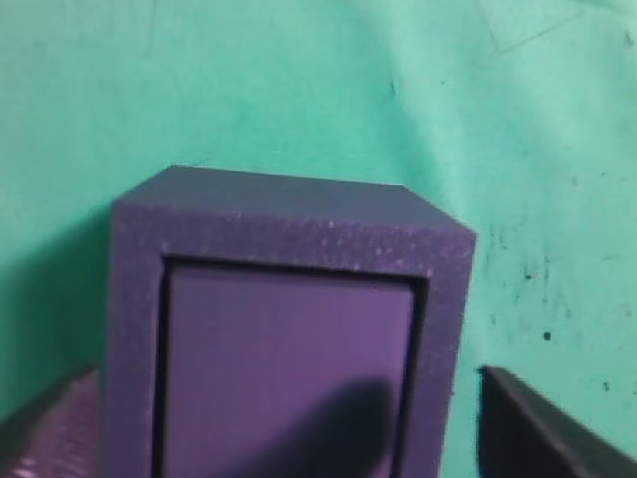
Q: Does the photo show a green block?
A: No.
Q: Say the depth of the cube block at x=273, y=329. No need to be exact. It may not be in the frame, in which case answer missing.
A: 6 inches.
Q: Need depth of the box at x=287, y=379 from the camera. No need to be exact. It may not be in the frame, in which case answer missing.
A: 6 inches.
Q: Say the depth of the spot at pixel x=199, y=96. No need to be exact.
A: 8 inches.
